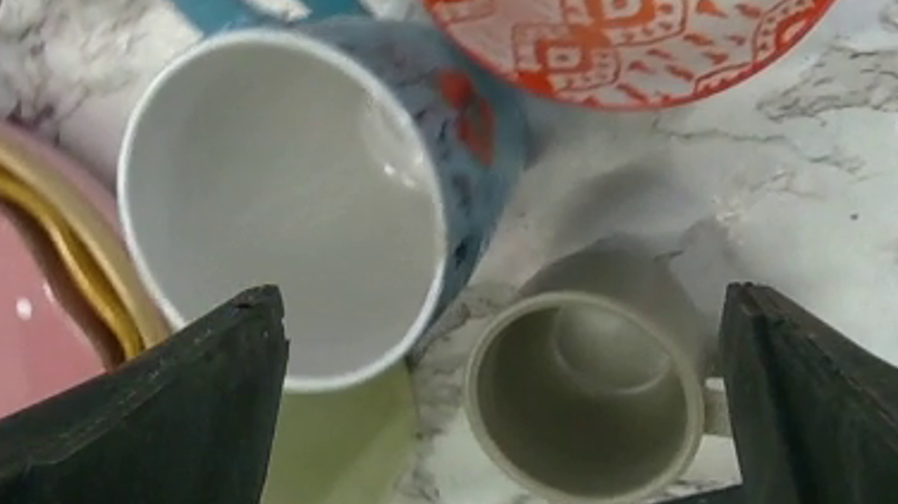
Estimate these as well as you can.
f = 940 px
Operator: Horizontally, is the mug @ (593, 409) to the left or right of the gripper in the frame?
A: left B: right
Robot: B: right
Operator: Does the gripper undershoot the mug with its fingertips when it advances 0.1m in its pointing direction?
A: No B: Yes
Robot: A: No
